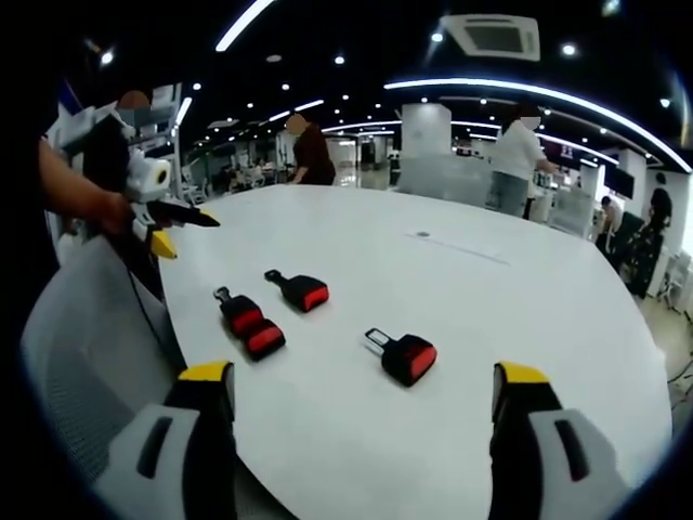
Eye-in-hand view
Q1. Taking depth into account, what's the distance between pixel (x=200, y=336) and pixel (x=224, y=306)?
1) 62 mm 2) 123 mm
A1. 1)

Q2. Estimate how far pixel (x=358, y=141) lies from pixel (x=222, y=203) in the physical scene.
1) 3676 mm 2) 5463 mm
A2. 2)

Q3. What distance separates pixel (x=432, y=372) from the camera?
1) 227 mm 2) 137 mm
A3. 1)

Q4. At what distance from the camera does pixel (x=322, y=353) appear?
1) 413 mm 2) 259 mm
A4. 2)

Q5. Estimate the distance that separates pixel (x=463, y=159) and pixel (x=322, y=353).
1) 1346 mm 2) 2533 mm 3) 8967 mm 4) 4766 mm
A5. 1)

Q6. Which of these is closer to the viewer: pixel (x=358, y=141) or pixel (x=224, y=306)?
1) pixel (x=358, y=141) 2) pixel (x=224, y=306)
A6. 2)

